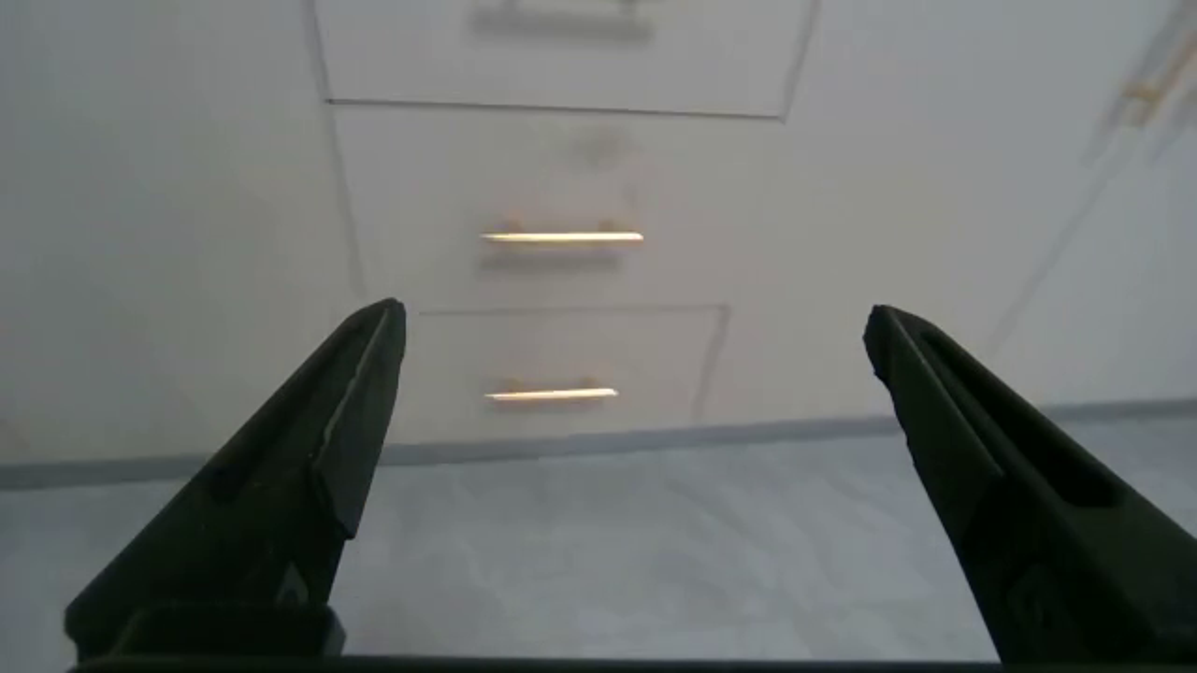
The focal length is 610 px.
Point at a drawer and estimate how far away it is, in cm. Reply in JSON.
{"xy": [696, 57], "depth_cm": 54.6}
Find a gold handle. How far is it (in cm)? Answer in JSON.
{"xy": [1141, 92], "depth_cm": 65.0}
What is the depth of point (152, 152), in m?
0.514
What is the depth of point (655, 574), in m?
0.786
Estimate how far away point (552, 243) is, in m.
0.637
